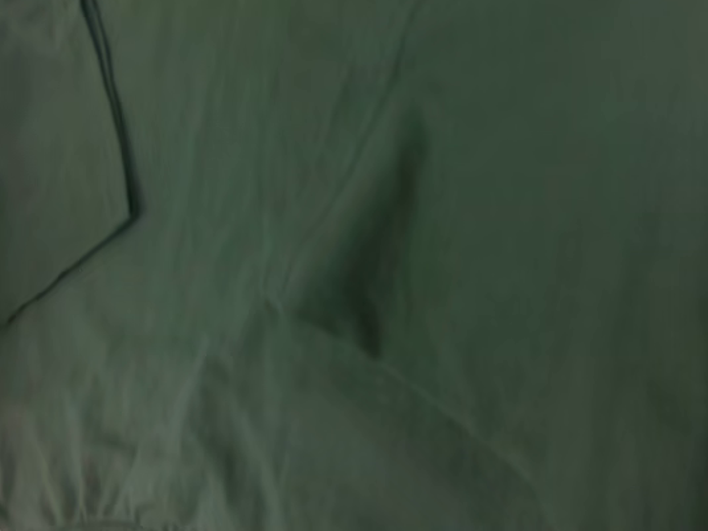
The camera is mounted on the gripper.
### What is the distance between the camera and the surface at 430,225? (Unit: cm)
about 25.5 centimetres

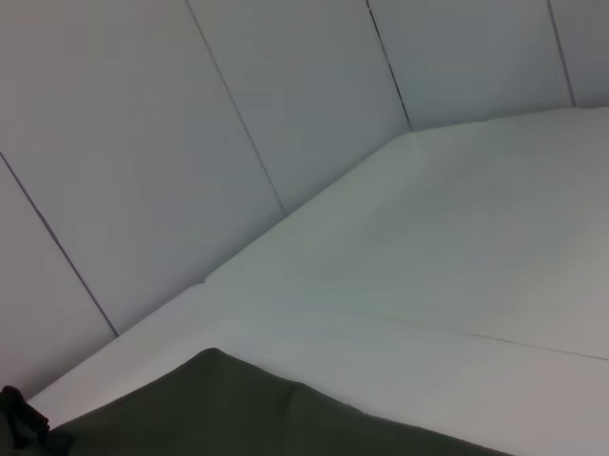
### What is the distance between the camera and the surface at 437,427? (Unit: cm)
about 45.8 centimetres

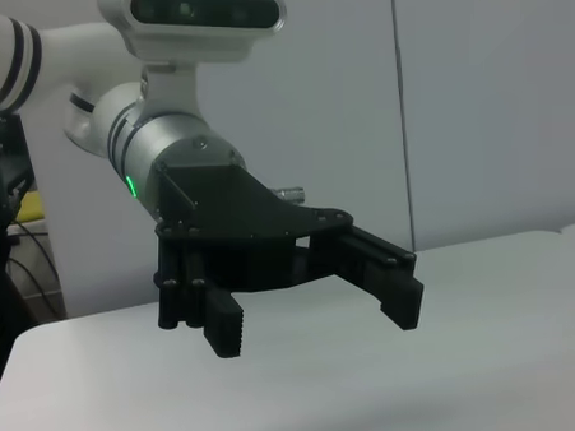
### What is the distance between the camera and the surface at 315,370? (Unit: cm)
about 63.4 centimetres

